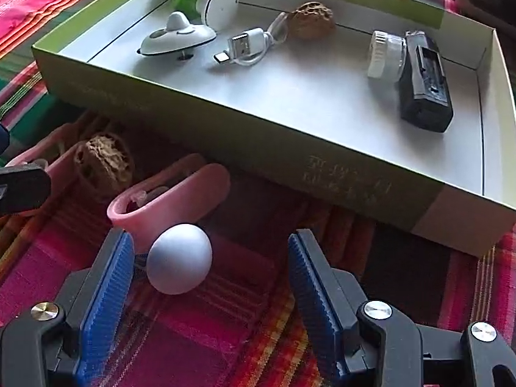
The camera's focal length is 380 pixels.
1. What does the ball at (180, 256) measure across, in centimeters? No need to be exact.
Probably around 2 cm.
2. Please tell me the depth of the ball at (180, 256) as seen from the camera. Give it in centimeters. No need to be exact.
12 cm from the camera.
